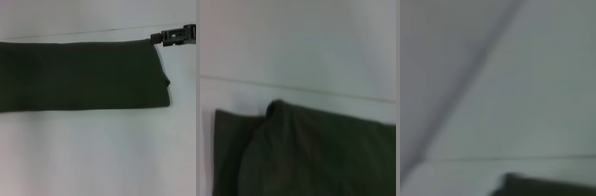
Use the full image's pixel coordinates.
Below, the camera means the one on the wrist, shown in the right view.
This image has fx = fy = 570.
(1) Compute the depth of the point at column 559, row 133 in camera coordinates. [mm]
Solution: It's 732 mm away.
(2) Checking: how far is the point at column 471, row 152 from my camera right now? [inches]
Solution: 35.2 in from the camera.
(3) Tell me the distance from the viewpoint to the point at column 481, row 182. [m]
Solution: Around 0.800 m.
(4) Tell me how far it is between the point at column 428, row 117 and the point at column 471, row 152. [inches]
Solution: Just about 6.2 in.
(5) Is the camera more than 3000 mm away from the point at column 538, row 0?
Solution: No.
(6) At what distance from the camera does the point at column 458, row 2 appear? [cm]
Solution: Close to 107.4 cm.
